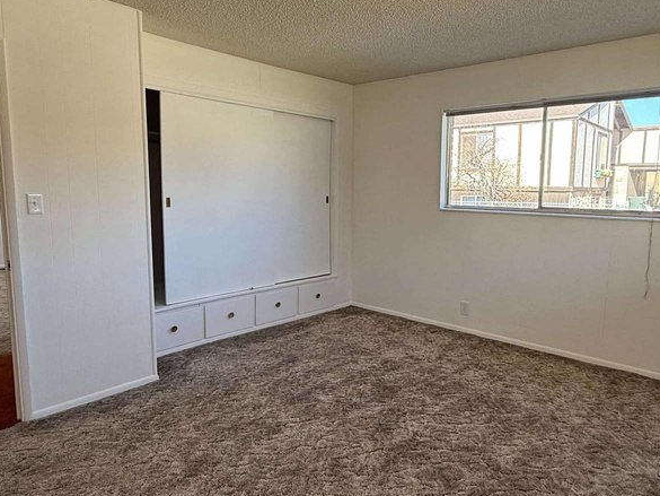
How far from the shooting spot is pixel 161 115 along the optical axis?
3705 mm

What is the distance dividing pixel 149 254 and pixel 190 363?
952mm

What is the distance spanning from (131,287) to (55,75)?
135cm

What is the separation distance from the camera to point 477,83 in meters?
4.09

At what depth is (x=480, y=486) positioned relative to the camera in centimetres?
214

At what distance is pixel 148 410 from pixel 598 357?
3.27 m

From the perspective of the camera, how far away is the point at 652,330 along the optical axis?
3.24 meters

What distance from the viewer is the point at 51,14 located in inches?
108

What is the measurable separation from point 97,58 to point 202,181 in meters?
1.28

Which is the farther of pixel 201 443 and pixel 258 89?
pixel 258 89

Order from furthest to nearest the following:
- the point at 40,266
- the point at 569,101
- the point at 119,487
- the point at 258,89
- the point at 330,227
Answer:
the point at 330,227 → the point at 258,89 → the point at 569,101 → the point at 40,266 → the point at 119,487

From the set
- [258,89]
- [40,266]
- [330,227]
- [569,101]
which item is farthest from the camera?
[330,227]

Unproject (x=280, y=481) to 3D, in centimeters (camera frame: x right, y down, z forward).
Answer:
(-22, 109, 223)

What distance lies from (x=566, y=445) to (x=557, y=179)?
2.17 metres

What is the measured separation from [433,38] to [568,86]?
1157 mm

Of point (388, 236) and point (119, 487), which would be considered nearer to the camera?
point (119, 487)

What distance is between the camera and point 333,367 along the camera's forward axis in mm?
3581

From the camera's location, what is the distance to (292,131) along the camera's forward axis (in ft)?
15.2

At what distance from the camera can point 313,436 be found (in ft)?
8.59

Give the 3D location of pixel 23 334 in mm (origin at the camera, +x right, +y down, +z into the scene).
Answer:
(-1734, 491, 2811)

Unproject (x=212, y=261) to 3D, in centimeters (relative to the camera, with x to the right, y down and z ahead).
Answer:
(-100, 11, 415)

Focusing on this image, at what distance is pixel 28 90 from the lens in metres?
2.70

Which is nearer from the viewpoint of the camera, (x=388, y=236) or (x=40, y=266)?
(x=40, y=266)
